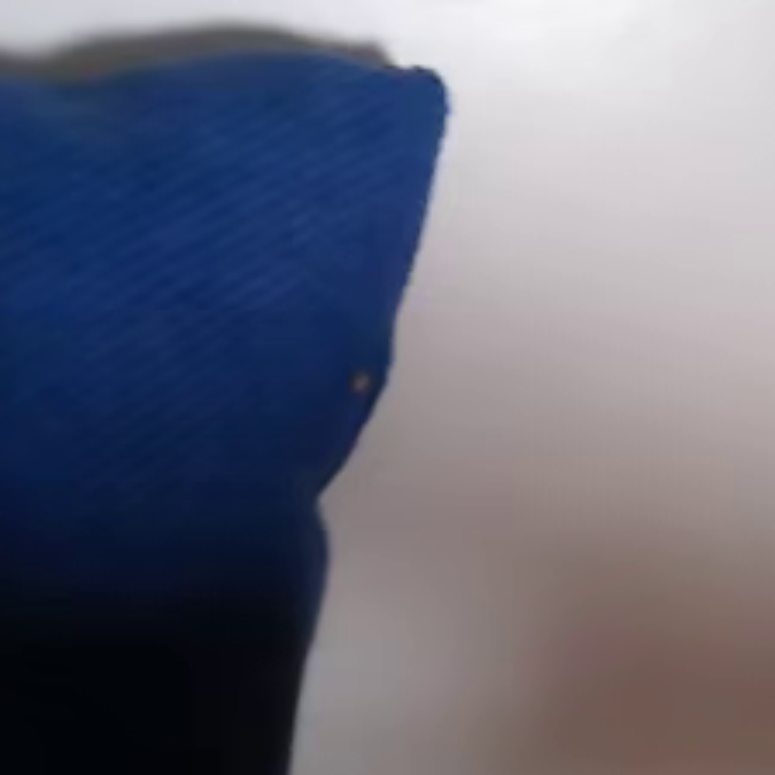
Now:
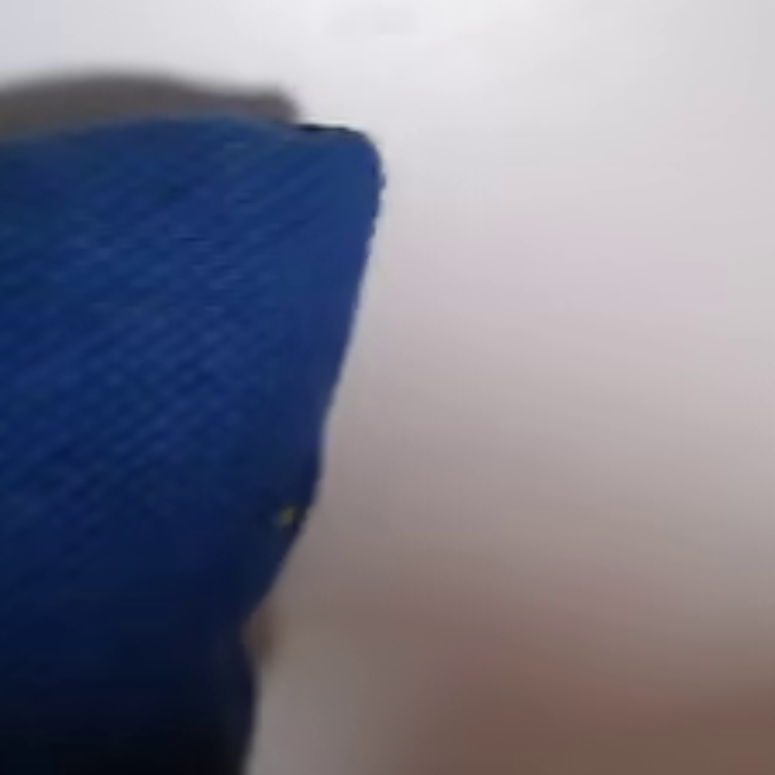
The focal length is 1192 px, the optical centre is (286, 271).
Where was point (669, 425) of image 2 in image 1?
[710, 375]
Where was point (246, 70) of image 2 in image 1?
[346, 27]
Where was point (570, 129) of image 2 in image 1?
[618, 95]
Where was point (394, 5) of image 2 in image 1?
out of view
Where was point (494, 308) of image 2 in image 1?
[548, 253]
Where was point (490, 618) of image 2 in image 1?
[540, 543]
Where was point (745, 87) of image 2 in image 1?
out of view
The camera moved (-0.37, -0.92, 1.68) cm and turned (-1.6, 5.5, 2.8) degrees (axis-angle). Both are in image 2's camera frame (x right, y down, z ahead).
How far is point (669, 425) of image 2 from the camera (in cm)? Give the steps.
Match in image 1: (710, 375)
Lens distortion: small
Corrected for the turn = (710, 375) rotated by (1.6, -5.5, -2.8) degrees = (588, 322)
Shift in y = 322 − 425 = -103 px
Pixels from centre = 322 − 271 = 51 px
Depth = (focal length × move down − pixels from centre × move ahead) / shift = (1192 × (-0.92) − 51 × 1.68) / (-103) = (-1096.64 − 85.68) / (-103) = -1182.32 / (-103) = 11.5 cm
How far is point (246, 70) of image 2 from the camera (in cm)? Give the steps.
Match in image 1: (346, 27)
Lens distortion: small
Corrected for the turn = (346, 27) rotated by (1.6, -5.5, -2.8) degrees = (219, -8)
Shift in y = -8 − 70 = -78 px
Pixels from centre = -8 − 271 = -279 px
Depth = (focal length × move down − pixels from centre × move ahead) / shift = (1192 × (-0.92) − (-279) × 1.68) / (-78) = (-1096.64 − (-468.72)) / (-78) = -627.92 / (-78) = 8.1 cm
